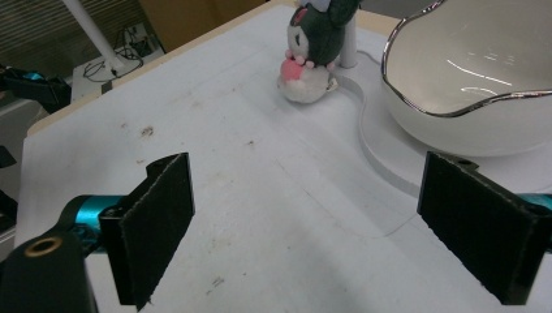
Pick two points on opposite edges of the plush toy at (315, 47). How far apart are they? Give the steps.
Actual span ≈ 5.2 cm
Edge pixels: (288, 40), (337, 53)
Span in the image = sqrt((337 - 288)^2 + (53 - 40)^2) = 51 px
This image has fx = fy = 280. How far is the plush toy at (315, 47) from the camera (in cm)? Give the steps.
Distance from the camera = focal length * actual span / span in the image = 280 * 5.2 / 51 = 28.5 cm
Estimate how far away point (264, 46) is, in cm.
45.3
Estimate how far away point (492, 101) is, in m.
0.154
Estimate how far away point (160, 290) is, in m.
0.219
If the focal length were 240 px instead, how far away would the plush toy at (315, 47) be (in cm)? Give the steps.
Distance from the camera = focal length * actual span / span in the image = 240 * 5.2 / 51 = 24.5 cm
